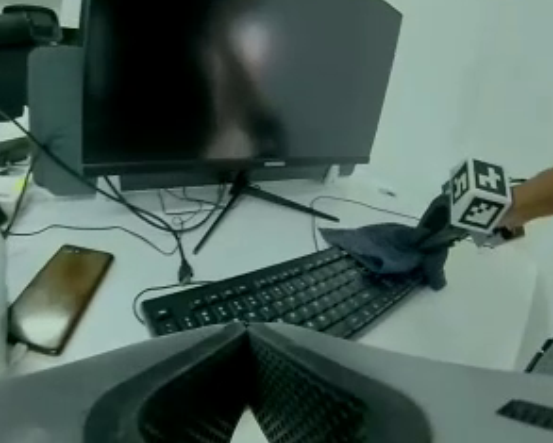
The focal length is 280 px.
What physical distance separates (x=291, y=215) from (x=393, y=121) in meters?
0.67

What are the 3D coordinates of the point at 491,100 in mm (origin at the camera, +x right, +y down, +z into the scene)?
(672, -347, 734)

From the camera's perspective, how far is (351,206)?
70.3 centimetres

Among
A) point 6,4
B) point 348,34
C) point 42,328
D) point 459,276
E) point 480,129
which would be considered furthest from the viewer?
point 6,4

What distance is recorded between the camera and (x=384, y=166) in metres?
1.04

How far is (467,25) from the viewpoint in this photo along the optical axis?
2.358 feet

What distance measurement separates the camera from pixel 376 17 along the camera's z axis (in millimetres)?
484

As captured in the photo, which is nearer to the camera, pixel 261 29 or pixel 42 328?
pixel 42 328

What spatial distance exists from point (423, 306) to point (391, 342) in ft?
0.36

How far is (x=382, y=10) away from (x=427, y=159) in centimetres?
57.1

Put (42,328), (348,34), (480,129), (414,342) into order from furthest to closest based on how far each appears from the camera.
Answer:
(480,129), (348,34), (414,342), (42,328)

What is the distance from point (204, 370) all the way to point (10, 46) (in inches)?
64.96

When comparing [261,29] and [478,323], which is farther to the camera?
[478,323]

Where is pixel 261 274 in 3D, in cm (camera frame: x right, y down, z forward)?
(-1.9, 6.8, 36.5)

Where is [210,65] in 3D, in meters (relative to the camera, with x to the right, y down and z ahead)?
(-0.084, -0.207, 0.334)

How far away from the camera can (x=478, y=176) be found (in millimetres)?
353

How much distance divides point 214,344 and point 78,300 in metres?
0.26

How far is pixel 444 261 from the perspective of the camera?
485 millimetres

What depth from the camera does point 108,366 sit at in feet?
0.24

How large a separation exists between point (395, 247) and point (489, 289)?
0.22 meters

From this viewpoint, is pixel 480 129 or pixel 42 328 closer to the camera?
pixel 42 328

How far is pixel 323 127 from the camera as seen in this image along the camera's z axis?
1.745 ft

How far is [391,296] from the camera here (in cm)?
39.3
